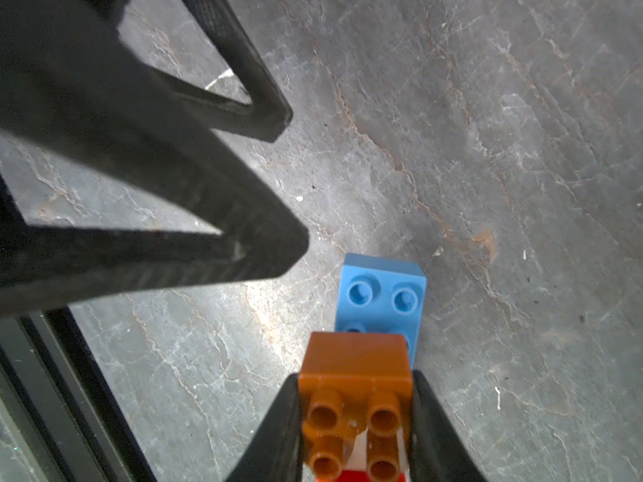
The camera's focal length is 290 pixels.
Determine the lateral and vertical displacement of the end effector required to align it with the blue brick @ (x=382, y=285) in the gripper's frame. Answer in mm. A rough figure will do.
right 10mm and up 20mm
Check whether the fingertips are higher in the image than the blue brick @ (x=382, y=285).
no
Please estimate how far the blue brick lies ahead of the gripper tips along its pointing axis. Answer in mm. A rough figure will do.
approximately 23mm
